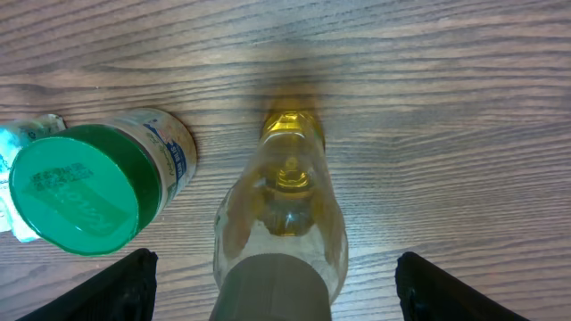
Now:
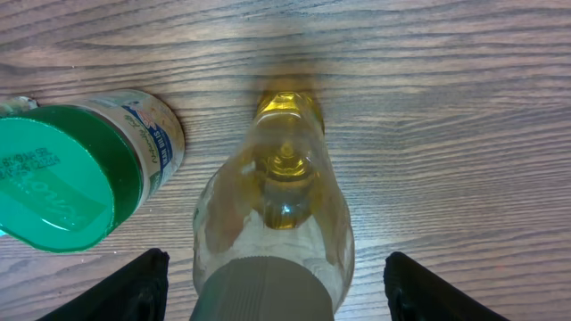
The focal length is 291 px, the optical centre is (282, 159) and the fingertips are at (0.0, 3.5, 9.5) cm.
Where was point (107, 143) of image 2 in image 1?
[133, 158]
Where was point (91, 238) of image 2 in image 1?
[116, 243]
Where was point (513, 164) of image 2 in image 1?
[501, 176]
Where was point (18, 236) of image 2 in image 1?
[52, 241]
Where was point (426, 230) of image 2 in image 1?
[422, 238]
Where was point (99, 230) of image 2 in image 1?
[124, 236]
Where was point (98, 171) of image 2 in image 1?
[126, 183]
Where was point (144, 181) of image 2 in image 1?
[162, 192]
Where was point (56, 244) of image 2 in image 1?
[85, 248]
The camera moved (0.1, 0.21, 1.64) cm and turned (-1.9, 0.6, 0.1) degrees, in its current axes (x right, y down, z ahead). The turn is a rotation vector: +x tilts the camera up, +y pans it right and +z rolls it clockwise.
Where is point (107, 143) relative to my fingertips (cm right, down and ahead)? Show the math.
Same point in image 1: (133, 158)
Lens distortion: small
Corrected for the turn = (133, 158) rotated by (1.9, -0.6, -0.1) degrees = (129, 149)
Shift in x = 129 − 107 = 22 px
Pixels from centre = 129 − 282 = -153 px
Depth = (focal length × move right − pixels from centre × move ahead) ÷ shift = (291 × 0.1 − (-153) × 1.64) ÷ 22 = (29.1 − (-250.92)) ÷ 22 = 280.02 ÷ 22 = 12.7 cm
Right of the camera = (x − centre x) × depth ÷ focal length = (107 − 282) × 12.7 ÷ 291 = -7.6 cm
Down from the camera = (y − centre y) × depth ÷ focal length = (143 − 159) × 12.7 ÷ 291 = -0.7 cm
From the fingertips = (right, down, depth) − fingertips = (-7.6, -0.7, 12.7) − (0.0, 3.5, 9.5) = (-7.6, -4.2, 3.2) cm
Would closing now pinch that exact spot? no
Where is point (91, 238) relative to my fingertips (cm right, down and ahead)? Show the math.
Same point in image 1: (116, 243)
Lens distortion: small
Corrected for the turn = (116, 243) rotated by (1.9, -0.6, -0.1) degrees = (114, 233)
Shift in x = 114 − 91 = 23 px
Pixels from centre = 114 − 282 = -168 px
Depth = (focal length × move right − pixels from centre × move ahead) ÷ shift = (291 × 0.1 − (-168) × 1.64) ÷ 23 = (29.1 − (-275.52)) ÷ 23 = 304.62 ÷ 23 = 13.2 cm
Right of the camera ≈ -8.8 cm
Down from the camera ≈ 3.7 cm
From the fingertips = (right, down, depth) − fingertips = (-8.8, 3.7, 13.2) − (0.0, 3.5, 9.5) = (-8.8, 0.2, 3.7) cm
Would closing now pinch that exact spot? no
